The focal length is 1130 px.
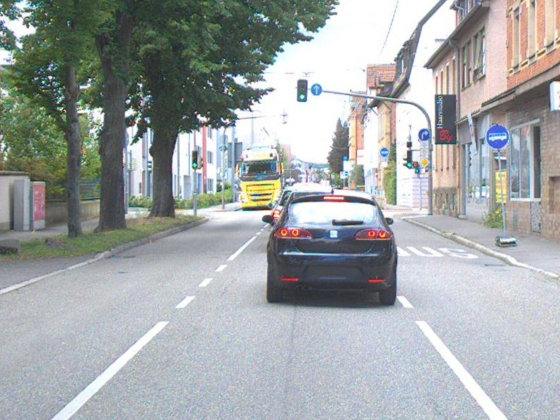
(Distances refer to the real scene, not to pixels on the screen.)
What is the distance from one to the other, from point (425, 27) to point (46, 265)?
50.8 metres

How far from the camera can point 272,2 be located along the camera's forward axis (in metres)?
41.9

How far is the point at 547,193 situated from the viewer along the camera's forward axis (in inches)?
1180

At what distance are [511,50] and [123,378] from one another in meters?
28.1

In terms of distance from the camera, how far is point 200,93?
42.6 metres

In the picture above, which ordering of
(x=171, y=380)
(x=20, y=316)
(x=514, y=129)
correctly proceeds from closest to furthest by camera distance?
(x=171, y=380) → (x=20, y=316) → (x=514, y=129)

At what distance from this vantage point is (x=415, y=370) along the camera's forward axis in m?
9.43

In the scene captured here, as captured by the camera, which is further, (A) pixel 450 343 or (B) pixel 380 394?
(A) pixel 450 343

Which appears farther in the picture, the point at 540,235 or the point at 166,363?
the point at 540,235

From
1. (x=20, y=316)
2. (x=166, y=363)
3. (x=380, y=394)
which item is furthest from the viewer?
(x=20, y=316)

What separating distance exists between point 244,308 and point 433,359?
449 cm

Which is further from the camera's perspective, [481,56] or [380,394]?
[481,56]

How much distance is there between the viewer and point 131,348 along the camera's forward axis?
436 inches

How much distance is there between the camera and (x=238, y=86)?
45.1 meters

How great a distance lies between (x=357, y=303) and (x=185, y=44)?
25691mm

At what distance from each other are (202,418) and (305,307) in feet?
22.3

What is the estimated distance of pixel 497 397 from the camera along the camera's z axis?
838 cm

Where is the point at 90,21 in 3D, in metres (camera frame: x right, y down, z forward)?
(-4.46, -4.26, 27.05)

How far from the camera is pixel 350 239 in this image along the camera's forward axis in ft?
47.1

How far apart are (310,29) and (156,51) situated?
875 centimetres

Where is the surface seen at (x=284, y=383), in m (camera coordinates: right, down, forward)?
(0.04, 1.26, 8.71)

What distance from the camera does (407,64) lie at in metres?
73.6

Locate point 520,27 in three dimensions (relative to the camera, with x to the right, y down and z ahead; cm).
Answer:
(741, -538, 3451)
